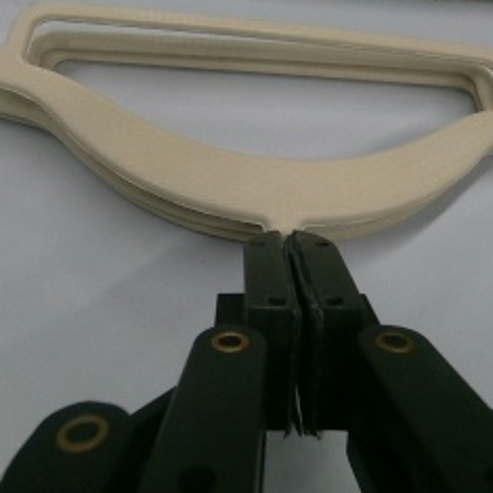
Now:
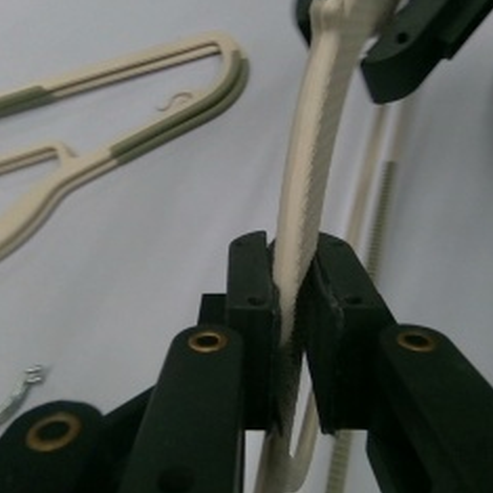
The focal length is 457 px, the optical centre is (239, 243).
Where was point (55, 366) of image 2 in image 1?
out of view
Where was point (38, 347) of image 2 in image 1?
hidden
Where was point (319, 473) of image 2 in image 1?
out of view
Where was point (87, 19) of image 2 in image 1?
out of view
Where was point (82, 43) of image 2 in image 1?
out of view
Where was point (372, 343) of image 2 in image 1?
on the gripper
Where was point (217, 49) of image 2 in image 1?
out of view
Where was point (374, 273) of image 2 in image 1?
out of view
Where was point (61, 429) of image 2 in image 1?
on the gripper
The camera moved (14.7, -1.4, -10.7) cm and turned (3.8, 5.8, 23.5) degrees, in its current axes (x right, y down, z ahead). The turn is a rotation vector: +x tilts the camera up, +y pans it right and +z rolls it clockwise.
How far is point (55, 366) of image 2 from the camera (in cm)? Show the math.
Same point in image 1: out of view, so can't triangulate
Depth by eye: about 20.9 cm
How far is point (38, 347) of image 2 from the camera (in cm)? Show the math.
Same point in image 1: hidden, so can't triangulate
Depth by eye: about 21.4 cm
